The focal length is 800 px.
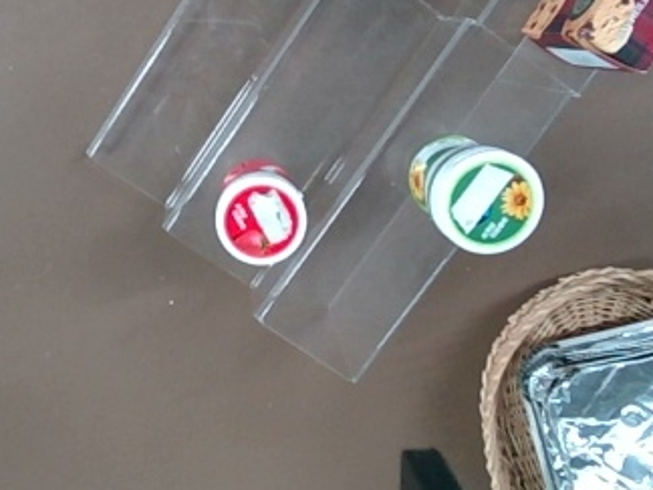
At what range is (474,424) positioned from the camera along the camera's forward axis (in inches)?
27.33

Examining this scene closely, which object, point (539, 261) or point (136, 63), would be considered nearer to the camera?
point (136, 63)

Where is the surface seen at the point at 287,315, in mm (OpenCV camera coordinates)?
(-31, 54, 625)

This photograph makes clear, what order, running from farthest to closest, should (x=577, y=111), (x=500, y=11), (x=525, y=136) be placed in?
(x=577, y=111)
(x=500, y=11)
(x=525, y=136)

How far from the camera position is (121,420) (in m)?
0.656

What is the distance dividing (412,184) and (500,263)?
209 mm

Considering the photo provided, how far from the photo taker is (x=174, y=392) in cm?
65.3

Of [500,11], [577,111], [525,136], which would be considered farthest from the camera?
[577,111]

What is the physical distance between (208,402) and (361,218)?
0.197 meters

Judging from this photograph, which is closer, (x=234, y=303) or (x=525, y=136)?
(x=525, y=136)

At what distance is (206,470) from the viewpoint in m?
0.673

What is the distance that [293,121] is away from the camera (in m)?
0.611

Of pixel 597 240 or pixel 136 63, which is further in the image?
pixel 597 240

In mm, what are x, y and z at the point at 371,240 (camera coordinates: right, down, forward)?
(33, -4, 616)

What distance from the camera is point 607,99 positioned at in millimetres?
629

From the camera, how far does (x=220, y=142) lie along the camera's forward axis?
591mm

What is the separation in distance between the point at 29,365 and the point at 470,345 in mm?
359

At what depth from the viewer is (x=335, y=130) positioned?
0.615 m

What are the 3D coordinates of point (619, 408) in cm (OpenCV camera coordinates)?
(20.8, 11.6, 61.9)

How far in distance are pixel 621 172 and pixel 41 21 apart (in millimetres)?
458

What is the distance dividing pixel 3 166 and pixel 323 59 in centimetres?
26.2

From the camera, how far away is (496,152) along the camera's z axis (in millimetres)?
404

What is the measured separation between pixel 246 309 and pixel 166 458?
145 mm
